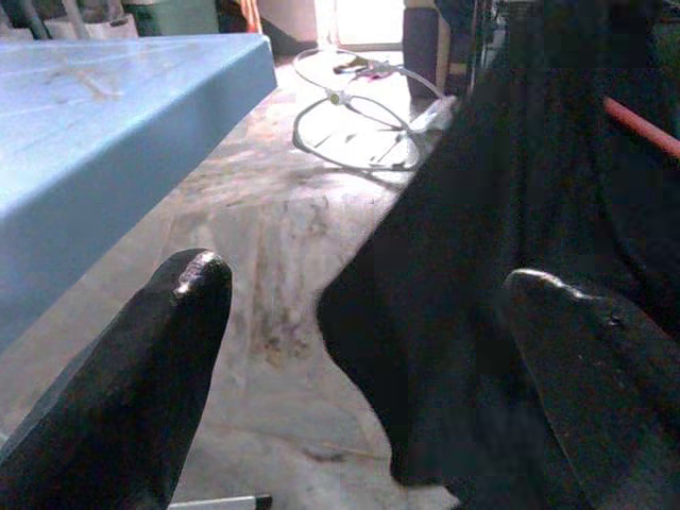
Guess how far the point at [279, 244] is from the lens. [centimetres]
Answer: 131.1 cm.
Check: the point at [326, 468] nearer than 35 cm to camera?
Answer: No.
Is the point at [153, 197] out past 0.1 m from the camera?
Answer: Yes.
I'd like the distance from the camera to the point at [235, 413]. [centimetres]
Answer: 88.4 cm.
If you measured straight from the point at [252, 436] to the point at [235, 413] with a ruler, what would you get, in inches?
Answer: 2.5 in.
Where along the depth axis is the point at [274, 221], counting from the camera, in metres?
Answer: 1.410 m.
